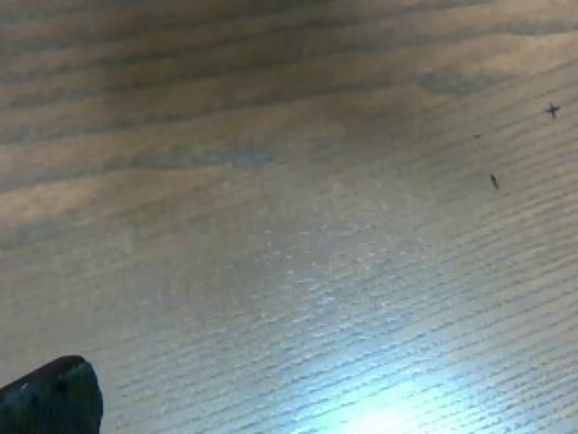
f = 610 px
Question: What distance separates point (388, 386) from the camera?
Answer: approximately 227 millimetres

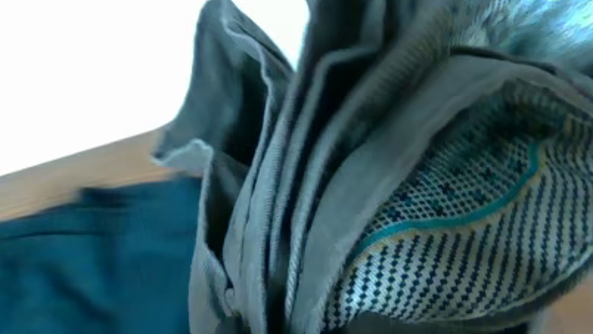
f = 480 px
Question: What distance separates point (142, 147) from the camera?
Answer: approximately 516 millimetres

